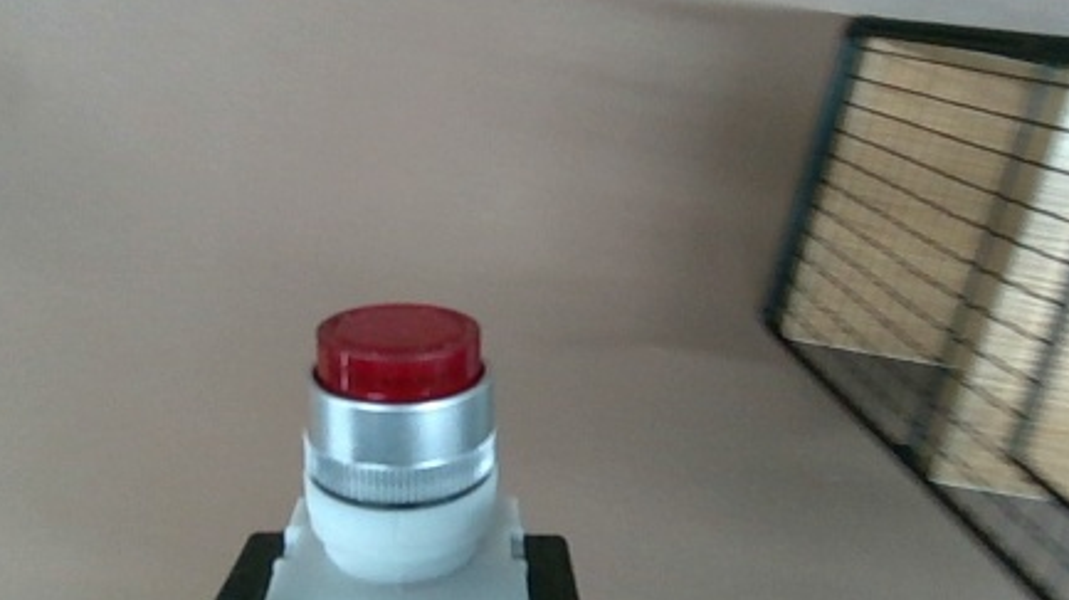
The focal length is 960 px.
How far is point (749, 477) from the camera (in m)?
0.520
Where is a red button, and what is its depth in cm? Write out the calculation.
Position in the image: (393, 349)
Opposite edges: (317, 353), (480, 353)
Apparent size = 480 − 317 = 163 px
Real size ≈ 2.2 cm
Distance from the camera = focal length × real size ÷ apparent size = 960 × 2.2 ÷ 163 = 13.0 cm
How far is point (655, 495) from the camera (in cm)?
52.0
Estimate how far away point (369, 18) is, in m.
0.443
